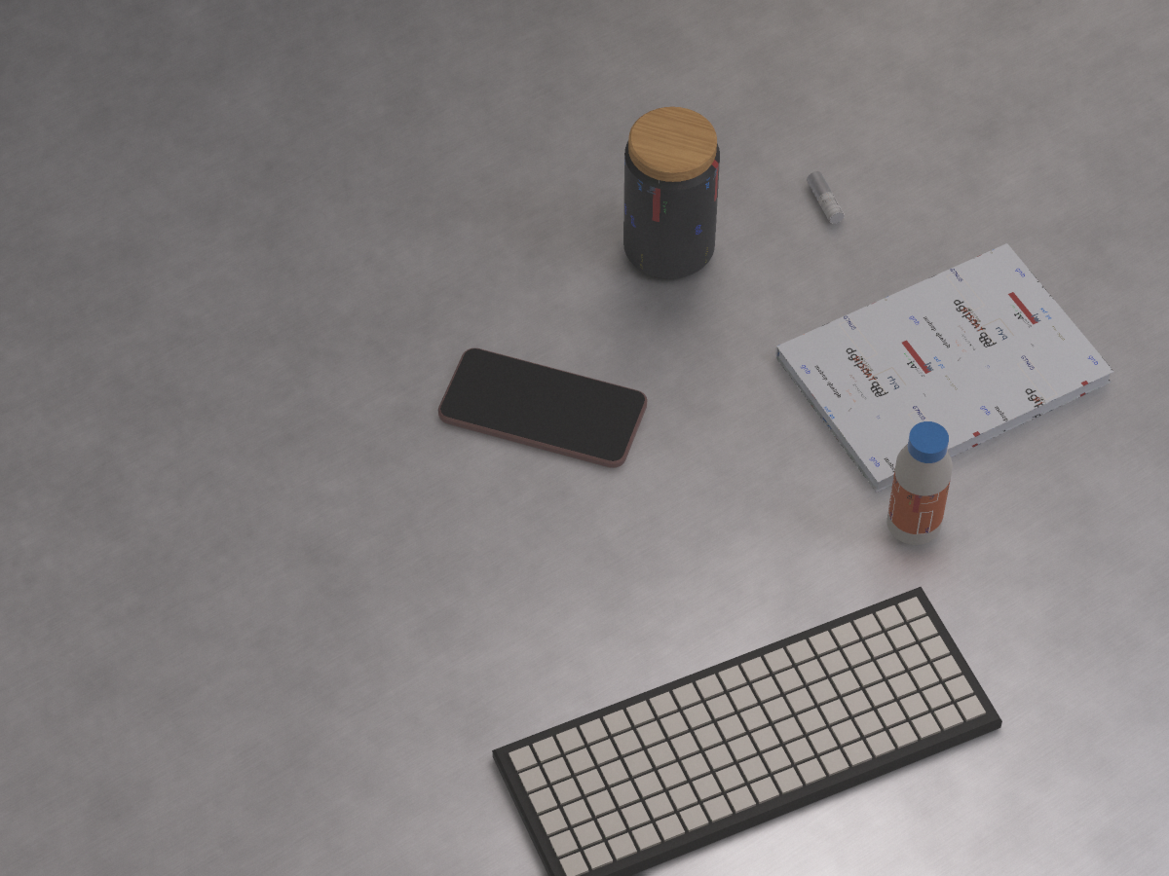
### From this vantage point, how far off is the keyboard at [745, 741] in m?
1.95

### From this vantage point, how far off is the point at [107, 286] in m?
2.23

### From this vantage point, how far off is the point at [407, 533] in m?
2.08

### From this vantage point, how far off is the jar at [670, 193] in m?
2.14

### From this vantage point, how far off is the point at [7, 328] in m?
2.20

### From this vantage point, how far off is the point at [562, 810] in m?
1.93

